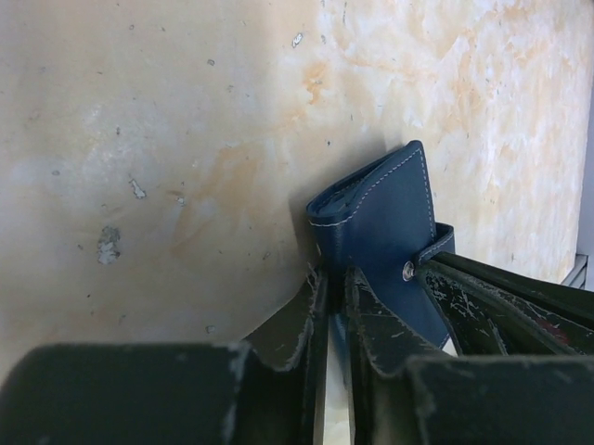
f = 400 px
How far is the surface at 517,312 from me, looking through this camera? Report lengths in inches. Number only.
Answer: 5.1
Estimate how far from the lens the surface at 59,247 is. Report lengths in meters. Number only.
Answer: 0.093
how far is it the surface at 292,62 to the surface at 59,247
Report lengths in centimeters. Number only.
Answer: 8.7
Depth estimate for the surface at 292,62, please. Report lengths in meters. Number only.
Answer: 0.132
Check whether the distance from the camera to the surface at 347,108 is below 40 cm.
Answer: Yes.
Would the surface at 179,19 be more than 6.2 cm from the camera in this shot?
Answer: Yes.
